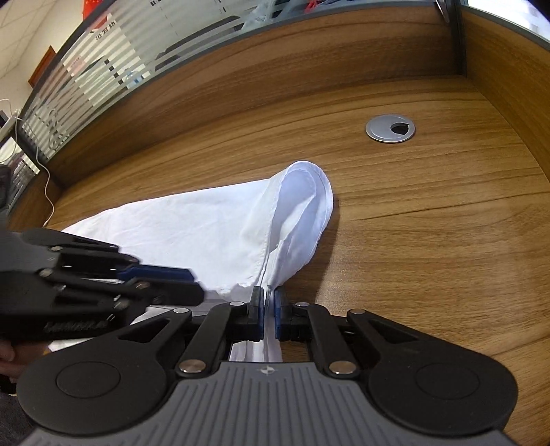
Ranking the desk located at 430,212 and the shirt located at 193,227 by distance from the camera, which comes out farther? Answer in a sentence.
In this photo, of the desk located at 430,212 and the shirt located at 193,227, the more distant one is the shirt.

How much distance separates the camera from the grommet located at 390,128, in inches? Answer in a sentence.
The grommet located at 390,128 is at a depth of 9.5 in.

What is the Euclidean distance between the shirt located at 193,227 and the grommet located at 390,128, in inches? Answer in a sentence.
In the real scene, the shirt located at 193,227 and the grommet located at 390,128 are separated by 9.5 in, point to point.

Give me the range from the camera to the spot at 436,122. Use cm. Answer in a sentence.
Looking through the camera, the spot at 436,122 is about 22.1 cm away.

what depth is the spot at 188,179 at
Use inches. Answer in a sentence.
The spot at 188,179 is at a depth of 13.4 in.

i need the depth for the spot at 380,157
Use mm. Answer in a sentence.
The camera sees the spot at 380,157 at a depth of 223 mm.

